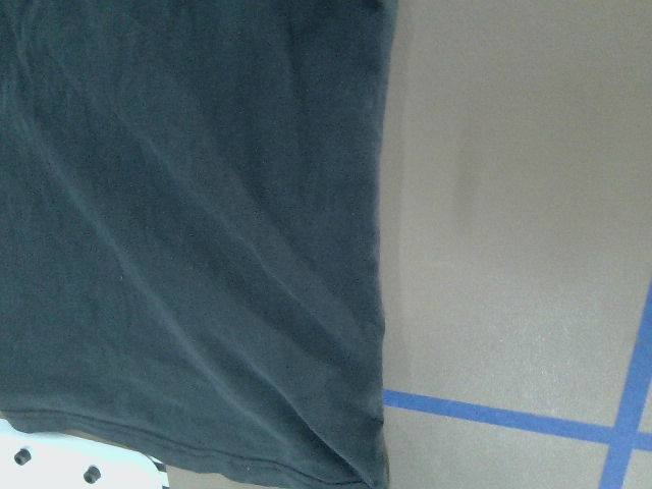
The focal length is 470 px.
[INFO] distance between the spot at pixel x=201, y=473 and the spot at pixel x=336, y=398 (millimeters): 125
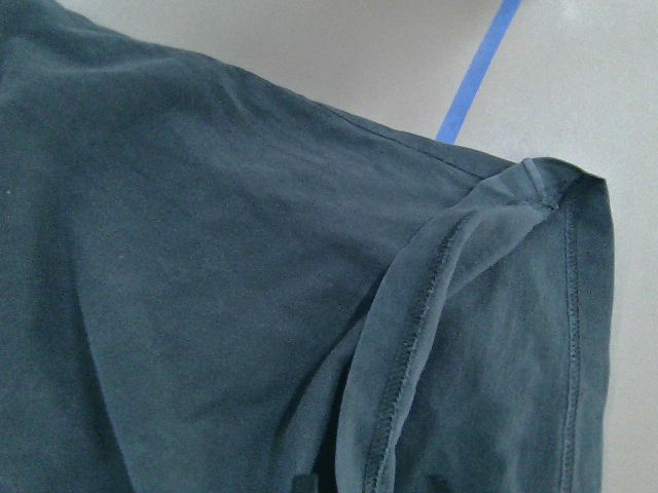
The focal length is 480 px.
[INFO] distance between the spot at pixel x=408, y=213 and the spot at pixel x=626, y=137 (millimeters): 138
